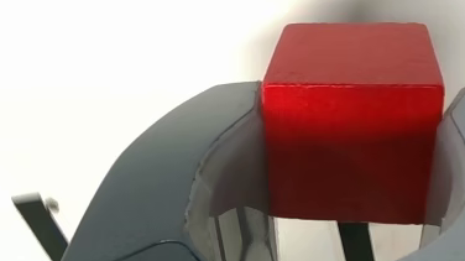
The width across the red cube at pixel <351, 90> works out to 1.5 inches.
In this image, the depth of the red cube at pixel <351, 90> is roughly 4.0 inches.
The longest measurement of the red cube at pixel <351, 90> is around 2.1 inches.
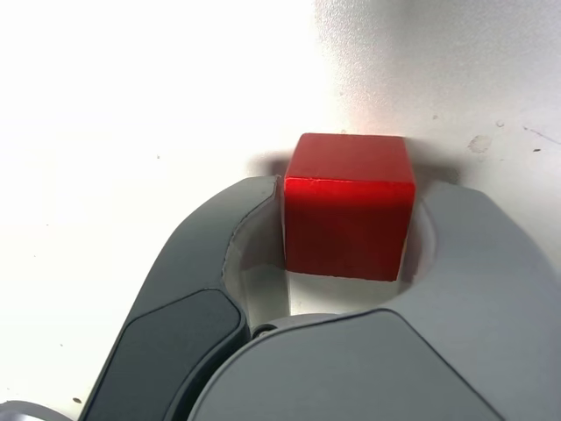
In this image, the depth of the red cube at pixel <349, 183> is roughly 3.9 inches.
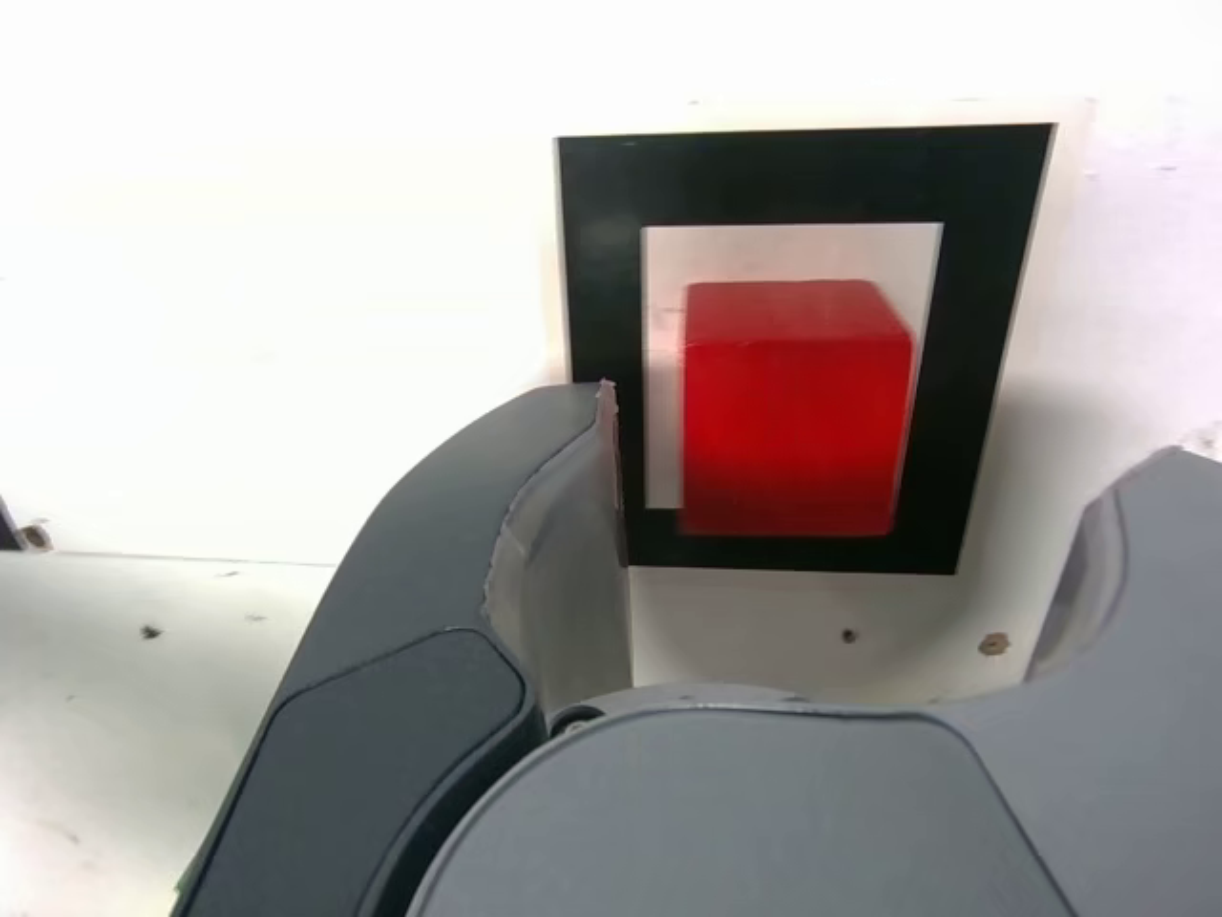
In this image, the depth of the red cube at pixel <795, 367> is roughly 5.1 inches.
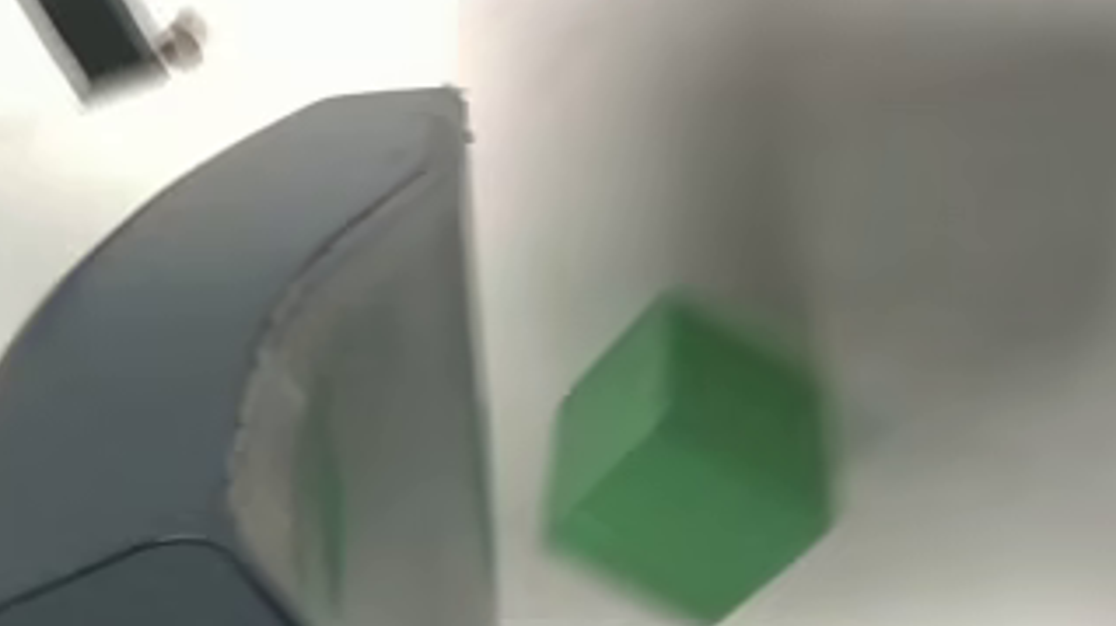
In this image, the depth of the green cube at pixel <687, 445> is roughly 9.5 inches.
